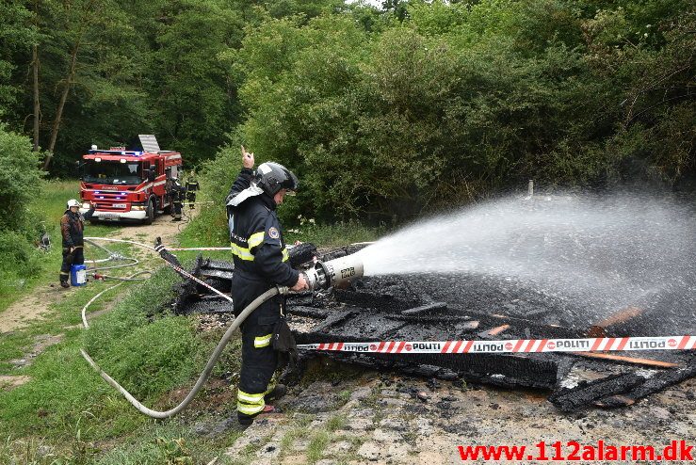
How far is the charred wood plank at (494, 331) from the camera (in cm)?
556.2
